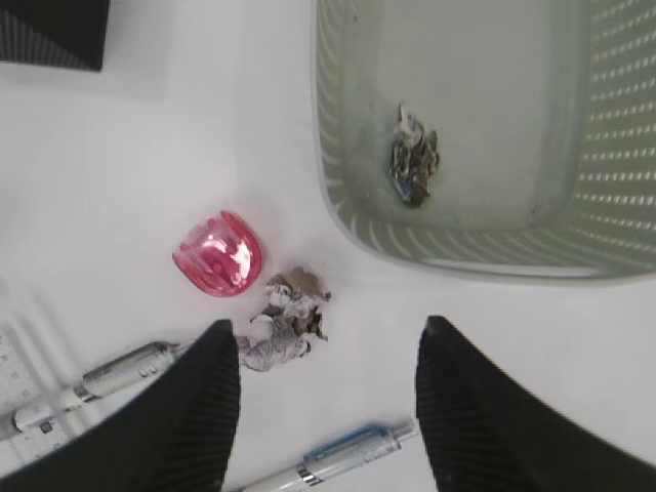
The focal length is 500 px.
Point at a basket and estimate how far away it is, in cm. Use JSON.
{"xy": [615, 123], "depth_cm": 24.6}
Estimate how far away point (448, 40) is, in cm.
26.7
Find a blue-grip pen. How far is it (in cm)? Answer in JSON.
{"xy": [329, 461], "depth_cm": 25.8}
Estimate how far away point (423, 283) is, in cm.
26.8
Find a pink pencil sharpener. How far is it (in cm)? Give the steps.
Position in the image: (217, 255)
Edge pixels: (194, 228), (251, 285)
Apparent span = √((251 - 194)² + (285 - 228)²) = 81 px
Actual span ≈ 4.0 cm
Distance from the camera = focal length · actual span / apparent span = 500 · 4.0 / 81 = 24.7 cm
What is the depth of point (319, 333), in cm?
24.9
